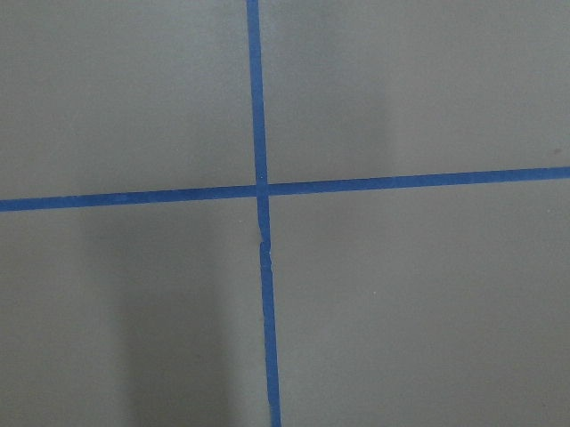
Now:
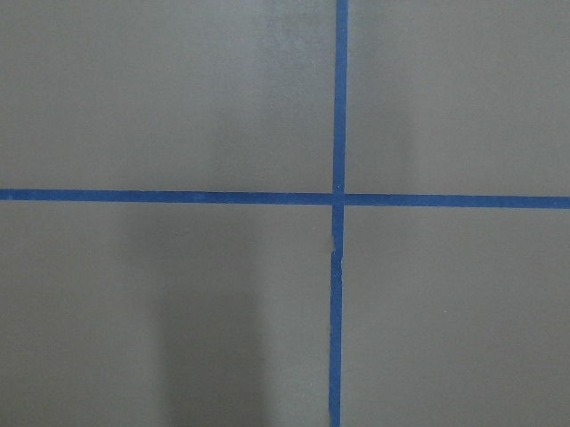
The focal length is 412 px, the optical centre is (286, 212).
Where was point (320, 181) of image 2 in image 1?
[243, 174]
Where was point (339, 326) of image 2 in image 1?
[272, 315]
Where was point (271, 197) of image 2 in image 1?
[195, 192]
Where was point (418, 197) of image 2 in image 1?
[340, 183]
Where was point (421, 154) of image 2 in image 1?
[341, 140]
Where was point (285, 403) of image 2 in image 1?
[224, 397]
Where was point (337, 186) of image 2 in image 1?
[260, 177]
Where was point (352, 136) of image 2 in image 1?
[271, 126]
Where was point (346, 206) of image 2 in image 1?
[270, 197]
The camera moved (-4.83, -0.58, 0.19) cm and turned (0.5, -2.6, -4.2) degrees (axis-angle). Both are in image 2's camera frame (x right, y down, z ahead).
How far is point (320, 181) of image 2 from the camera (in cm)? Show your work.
Same point in image 1: (243, 174)
Lens distortion: small
Corrected for the turn = (243, 174) rotated by (-0.5, 2.6, 4.2) degrees = (265, 175)
Shift in x = 265 - 320 = -55 px
Pixels from centre = 265 - 286 = -21 px
Depth = (focal length · move right - pixels from centre · move ahead) / shift = (412 · (-4.83) - (-21) · 0.19) / (-55) = (-1989.96 - (-3.99)) / (-55) = -1985.97 / (-55) = 36.1 cm
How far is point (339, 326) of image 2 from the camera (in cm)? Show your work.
Same point in image 1: (272, 315)
Lens distortion: small
Corrected for the turn = (272, 315) rotated by (-0.5, 2.6, 4.2) degrees = (283, 318)
Shift in x = 283 - 339 = -56 px
Pixels from centre = 283 - 286 = -3 px
Depth = (focal length · move right - pixels from centre · move ahead) / shift = (412 · (-4.83) - (-3) · 0.19) / (-56) = (-1989.96 - (-0.57)) / (-56) = -1989.39 / (-56) = 35.5 cm
